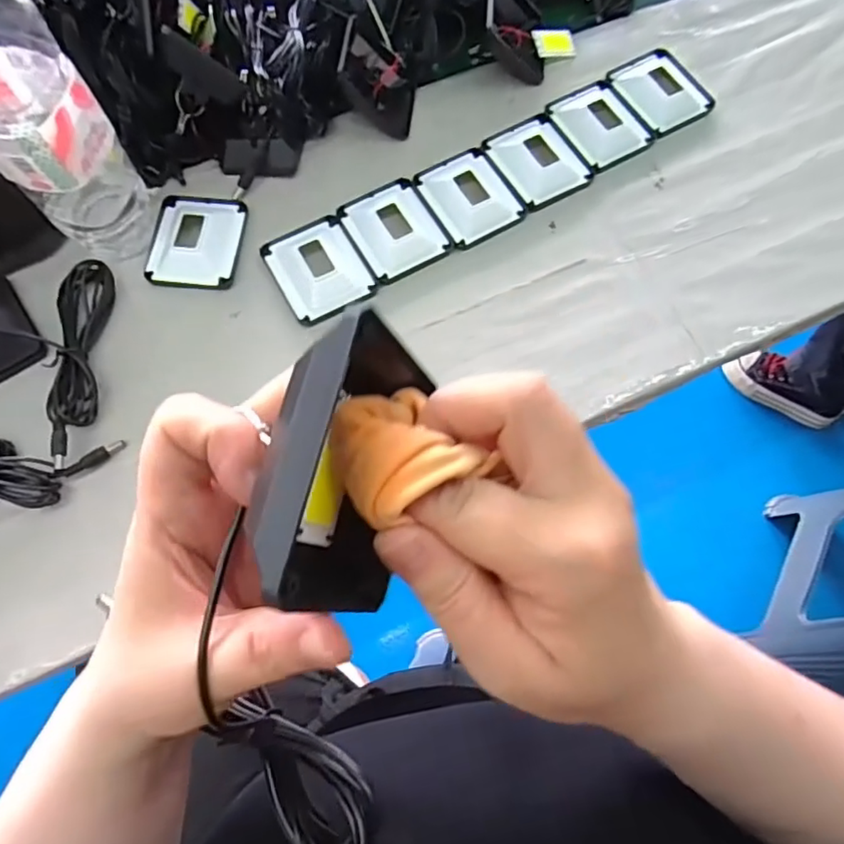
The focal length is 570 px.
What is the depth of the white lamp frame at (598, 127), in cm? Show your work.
Edge pixels: (572, 93), (627, 158)
Real size ~ 7.2 cm
Apparent size = sqrt((627 - 572)**2 + (158 - 93)**2) = 85 px
Distance from the camera = focal length * real size / apparent size = 570 * 7.2 / 85 = 48.3 cm
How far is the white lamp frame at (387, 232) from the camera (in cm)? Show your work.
Edge pixels: (371, 192), (418, 269)
Real size ~ 7.1 cm
Apparent size = sqrt((418 - 371)**2 + (269 - 192)**2) = 90 px
Distance from the camera = focal length * real size / apparent size = 570 * 7.1 / 90 = 45.0 cm
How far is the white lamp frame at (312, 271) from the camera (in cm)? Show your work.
Edge pixels: (297, 230), (342, 310)
Real size ~ 7.1 cm
Apparent size = sqrt((342 - 297)**2 + (310 - 230)**2) = 92 px
Distance from the camera = focal length * real size / apparent size = 570 * 7.1 / 92 = 44.0 cm
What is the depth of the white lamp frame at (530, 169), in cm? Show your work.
Edge pixels: (511, 129), (566, 196)
Real size ~ 7.2 cm
Apparent size = sqrt((566 - 511)**2 + (196 - 129)**2) = 87 px
Distance from the camera = focal length * real size / apparent size = 570 * 7.2 / 87 = 47.2 cm
